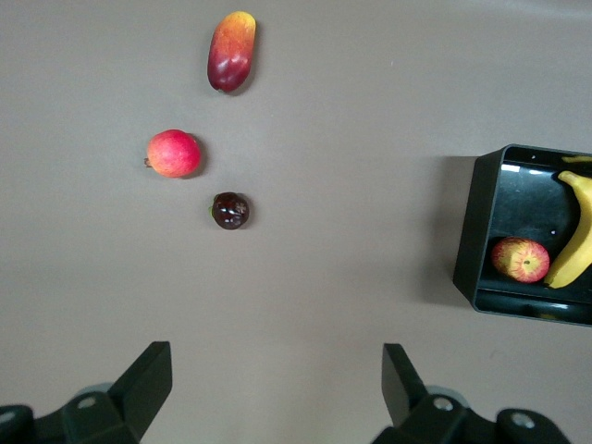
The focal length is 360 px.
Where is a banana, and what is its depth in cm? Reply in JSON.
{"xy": [574, 258], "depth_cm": 55.6}
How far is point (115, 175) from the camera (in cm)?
61.3
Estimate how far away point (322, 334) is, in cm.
63.5
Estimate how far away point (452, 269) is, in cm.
61.2
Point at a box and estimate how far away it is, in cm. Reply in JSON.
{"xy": [519, 198], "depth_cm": 59.0}
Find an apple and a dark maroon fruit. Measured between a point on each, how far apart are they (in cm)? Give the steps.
Apple: at (519, 258), depth ≈ 53.5 cm
Dark maroon fruit: at (228, 208), depth ≈ 56.2 cm
Gap across the image ≈ 44.7 cm
Depth gap = 56.2 - 53.5 = 2.7 cm
Distance = √(gap across the image² + depth gap²) = √(44.7² + 2.7²) = 44.8 cm
